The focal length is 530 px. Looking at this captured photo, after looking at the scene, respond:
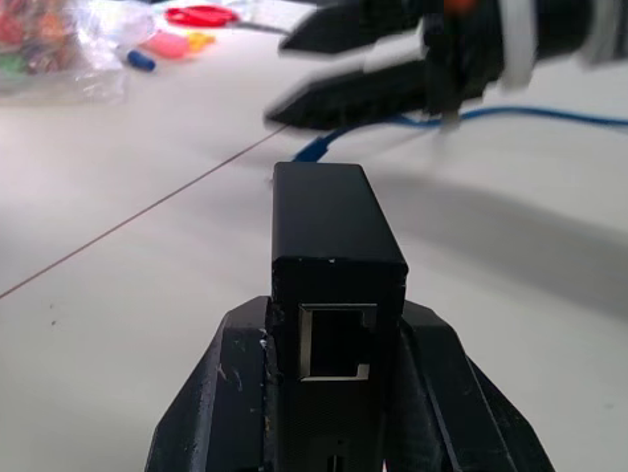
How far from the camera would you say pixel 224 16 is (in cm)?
59.7

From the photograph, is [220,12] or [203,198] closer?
[203,198]

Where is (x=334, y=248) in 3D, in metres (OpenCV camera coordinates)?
(0.003, 0.002, 0.078)

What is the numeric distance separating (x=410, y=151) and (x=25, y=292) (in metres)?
0.23

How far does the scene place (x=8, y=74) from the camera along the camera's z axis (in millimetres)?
341

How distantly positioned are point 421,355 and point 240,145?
0.876 ft

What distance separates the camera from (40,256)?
21.8 cm

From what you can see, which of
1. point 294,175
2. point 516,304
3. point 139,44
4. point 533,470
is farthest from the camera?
point 139,44

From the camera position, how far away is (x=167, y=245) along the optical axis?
231 mm

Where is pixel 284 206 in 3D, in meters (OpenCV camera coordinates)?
(-0.005, -0.005, 0.093)

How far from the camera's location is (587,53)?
0.22 m

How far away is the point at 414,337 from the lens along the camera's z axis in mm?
77

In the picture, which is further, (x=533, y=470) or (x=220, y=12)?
(x=220, y=12)

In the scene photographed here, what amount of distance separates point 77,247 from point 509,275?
0.623ft

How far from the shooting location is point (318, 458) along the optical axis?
85 millimetres

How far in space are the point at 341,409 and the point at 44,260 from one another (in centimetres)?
18.0

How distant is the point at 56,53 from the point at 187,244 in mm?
222

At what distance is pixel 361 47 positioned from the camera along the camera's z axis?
28.1 cm

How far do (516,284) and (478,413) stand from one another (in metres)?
0.17

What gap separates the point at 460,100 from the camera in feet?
0.74

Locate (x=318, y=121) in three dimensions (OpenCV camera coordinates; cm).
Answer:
(0.2, -5.1, 23.9)

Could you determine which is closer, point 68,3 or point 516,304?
point 516,304

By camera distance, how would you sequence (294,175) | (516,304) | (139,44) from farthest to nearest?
(139,44) → (516,304) → (294,175)
